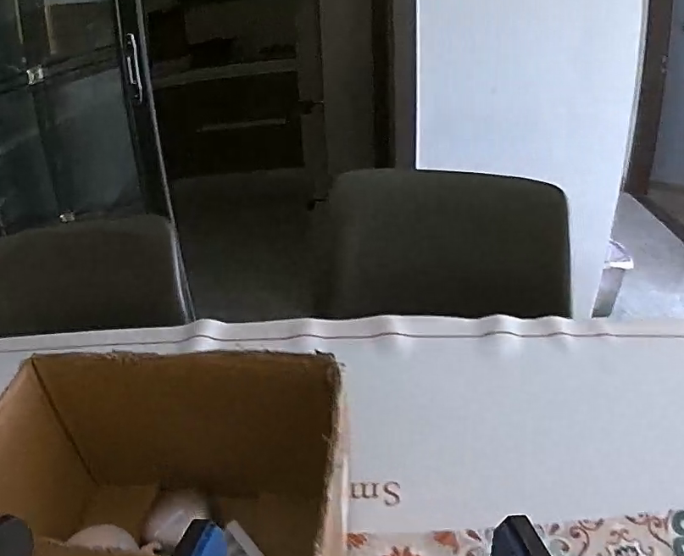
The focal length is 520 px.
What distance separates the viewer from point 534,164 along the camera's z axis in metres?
1.359

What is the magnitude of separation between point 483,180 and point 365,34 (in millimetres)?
875

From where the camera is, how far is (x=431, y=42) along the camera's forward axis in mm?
1209

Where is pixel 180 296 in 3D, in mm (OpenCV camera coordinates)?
(-212, 19, 669)

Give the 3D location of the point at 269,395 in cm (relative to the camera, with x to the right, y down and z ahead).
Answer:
(-4.7, 7.6, 33.3)

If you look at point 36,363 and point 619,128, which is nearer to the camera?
point 36,363

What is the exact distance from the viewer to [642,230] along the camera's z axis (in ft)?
8.989

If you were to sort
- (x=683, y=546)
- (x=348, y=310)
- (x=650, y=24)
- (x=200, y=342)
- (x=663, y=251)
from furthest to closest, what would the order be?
1. (x=650, y=24)
2. (x=663, y=251)
3. (x=348, y=310)
4. (x=200, y=342)
5. (x=683, y=546)

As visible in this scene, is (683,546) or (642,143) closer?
(683,546)

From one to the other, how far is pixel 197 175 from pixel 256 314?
1.780 m

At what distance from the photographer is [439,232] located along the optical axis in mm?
767

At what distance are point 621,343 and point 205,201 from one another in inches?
112.31

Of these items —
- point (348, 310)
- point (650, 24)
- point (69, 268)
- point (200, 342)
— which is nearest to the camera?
point (200, 342)

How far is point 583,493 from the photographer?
38.1cm

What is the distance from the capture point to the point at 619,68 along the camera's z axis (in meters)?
1.203

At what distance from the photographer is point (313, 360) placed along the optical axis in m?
0.317

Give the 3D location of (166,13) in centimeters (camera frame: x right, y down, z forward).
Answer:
(-117.2, -187.1, 311.9)

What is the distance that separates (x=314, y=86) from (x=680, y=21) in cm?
292.0

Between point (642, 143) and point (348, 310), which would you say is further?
point (642, 143)

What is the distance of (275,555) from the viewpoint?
336 millimetres

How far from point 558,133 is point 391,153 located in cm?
46.2

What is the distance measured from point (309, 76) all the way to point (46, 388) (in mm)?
1363

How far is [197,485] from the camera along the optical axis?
15.34 inches
